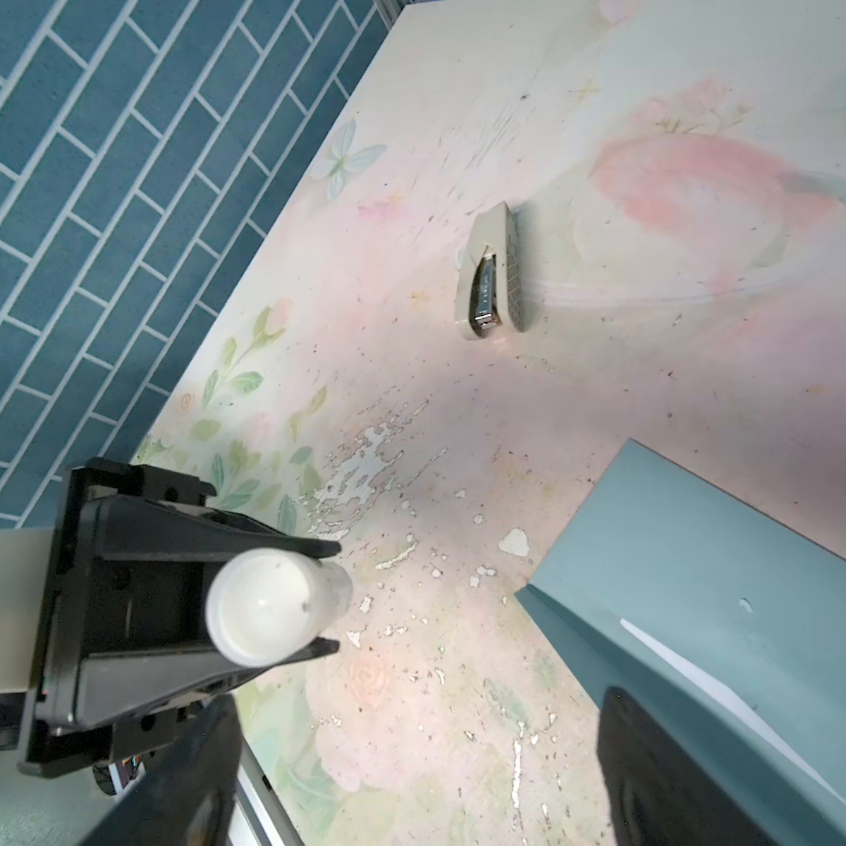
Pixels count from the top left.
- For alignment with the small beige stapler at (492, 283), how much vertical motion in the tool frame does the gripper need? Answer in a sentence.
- Jog 24 millimetres up.
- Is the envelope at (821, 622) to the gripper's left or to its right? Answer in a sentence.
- Pretty sure it's right.
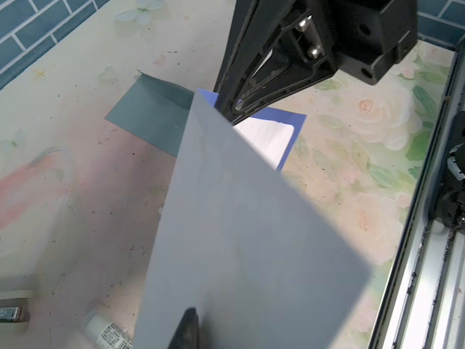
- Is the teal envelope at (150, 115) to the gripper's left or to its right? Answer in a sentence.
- Pretty sure it's left.
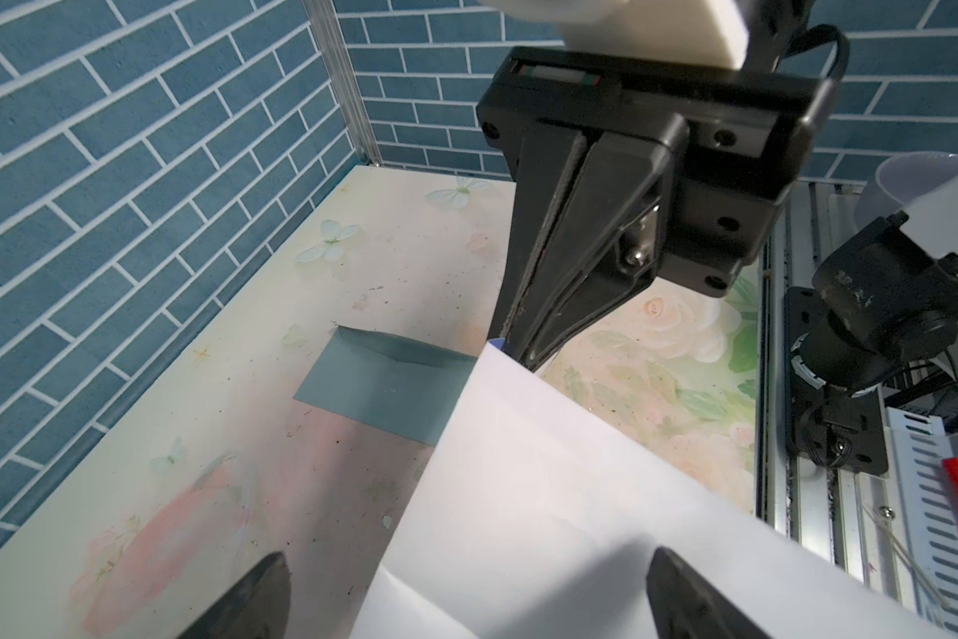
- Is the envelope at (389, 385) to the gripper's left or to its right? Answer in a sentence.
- Pretty sure it's left.
